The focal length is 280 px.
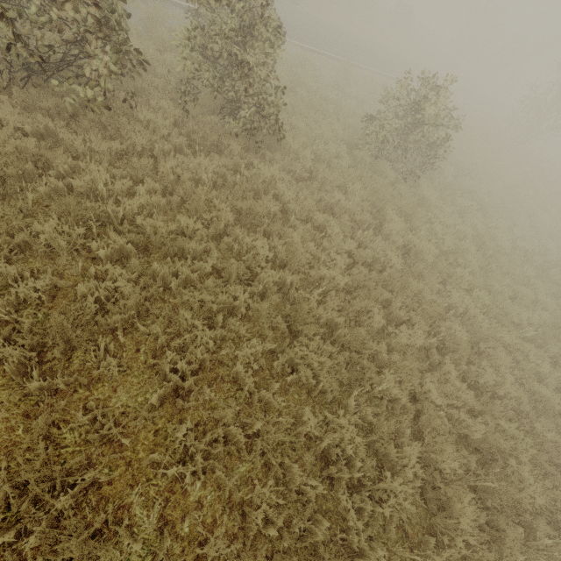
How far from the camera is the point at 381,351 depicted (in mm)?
5164

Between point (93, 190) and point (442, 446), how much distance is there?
6.90 m

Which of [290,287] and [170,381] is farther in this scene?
[290,287]

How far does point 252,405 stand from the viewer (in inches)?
157

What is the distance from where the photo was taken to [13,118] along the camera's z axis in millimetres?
4746

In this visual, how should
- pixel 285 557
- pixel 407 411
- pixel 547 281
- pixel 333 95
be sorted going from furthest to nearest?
pixel 333 95 > pixel 547 281 > pixel 407 411 > pixel 285 557

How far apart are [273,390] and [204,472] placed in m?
1.27

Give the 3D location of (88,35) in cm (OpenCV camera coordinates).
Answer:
(-304, -389, 446)

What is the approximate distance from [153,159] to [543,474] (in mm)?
9549

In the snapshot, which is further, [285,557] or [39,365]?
[39,365]

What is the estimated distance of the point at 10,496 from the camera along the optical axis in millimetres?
2416

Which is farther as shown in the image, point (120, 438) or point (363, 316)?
point (363, 316)

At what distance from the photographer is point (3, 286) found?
3621mm

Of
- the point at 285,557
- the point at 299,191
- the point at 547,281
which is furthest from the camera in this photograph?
the point at 547,281

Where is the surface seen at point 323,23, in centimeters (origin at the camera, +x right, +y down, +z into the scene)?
(294, -1781, 1942)

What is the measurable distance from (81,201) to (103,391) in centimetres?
292

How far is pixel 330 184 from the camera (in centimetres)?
748

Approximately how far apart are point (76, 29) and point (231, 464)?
6641 mm

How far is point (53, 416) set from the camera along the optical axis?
117 inches

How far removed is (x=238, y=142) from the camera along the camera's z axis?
6926 millimetres

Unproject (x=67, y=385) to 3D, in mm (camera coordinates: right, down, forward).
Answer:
(-2509, 1236, 3311)

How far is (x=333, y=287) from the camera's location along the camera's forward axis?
18.9ft
